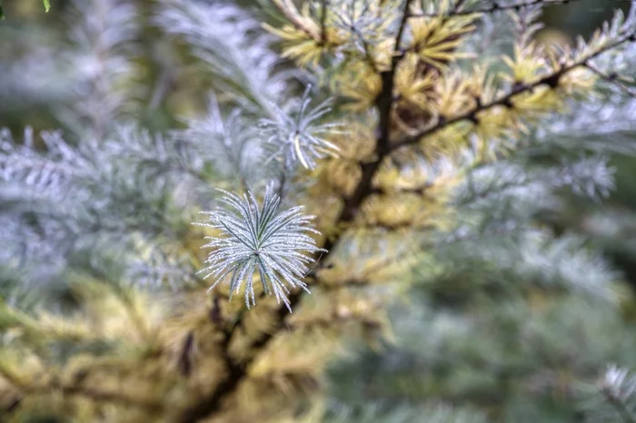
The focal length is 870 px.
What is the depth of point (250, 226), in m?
0.351
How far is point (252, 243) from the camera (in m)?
0.346
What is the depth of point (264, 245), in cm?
34.6
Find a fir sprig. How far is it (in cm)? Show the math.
Pixel: (260, 245)
Opposite edges: (206, 213), (307, 270)
Apparent span = √((307 − 206)² + (270 − 213)²) = 116 px
Actual span ≈ 4.7 cm
Distance from the camera = focal length × actual span ÷ apparent span = 870 × 4.7 ÷ 116 = 35.2 cm
